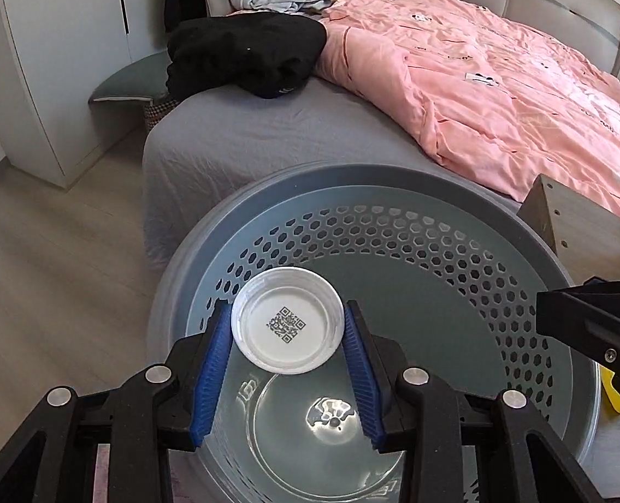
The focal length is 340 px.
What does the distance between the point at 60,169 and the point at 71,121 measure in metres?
0.19

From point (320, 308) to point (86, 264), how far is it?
1030mm

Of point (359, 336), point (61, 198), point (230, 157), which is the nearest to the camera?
point (359, 336)

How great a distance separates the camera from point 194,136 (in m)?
0.53

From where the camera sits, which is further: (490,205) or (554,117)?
(554,117)

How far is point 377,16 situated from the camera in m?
1.01

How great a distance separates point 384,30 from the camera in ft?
2.95

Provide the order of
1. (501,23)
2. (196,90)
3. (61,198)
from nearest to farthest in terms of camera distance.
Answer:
1. (196,90)
2. (61,198)
3. (501,23)

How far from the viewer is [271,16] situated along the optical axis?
1.907 feet

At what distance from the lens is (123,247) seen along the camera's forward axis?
934 mm

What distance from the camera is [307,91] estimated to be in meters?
0.62

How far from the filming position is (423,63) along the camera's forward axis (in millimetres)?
701

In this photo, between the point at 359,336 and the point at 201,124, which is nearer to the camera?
the point at 359,336

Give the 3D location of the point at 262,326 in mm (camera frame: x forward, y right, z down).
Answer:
(125, -18, 29)

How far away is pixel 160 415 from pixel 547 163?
0.65 meters

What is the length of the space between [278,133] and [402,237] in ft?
1.10

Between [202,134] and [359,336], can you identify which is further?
[202,134]

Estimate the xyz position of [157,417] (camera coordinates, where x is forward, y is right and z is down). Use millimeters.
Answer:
(64, -34, 39)

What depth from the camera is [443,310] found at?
0.960ft

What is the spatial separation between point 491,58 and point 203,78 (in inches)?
37.82

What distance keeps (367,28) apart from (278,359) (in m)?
1.14

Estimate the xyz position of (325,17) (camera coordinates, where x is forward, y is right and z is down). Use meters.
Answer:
(1.067, 0.075, -0.897)

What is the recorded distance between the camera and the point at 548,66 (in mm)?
1054
